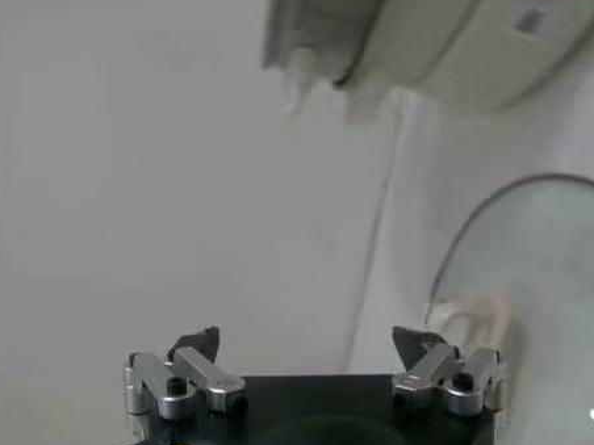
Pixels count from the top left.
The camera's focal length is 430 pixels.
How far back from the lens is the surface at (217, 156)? 0.656 meters.
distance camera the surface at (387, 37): 0.302 meters.
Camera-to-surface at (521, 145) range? 0.355 meters.
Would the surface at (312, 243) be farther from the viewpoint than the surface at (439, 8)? Yes.
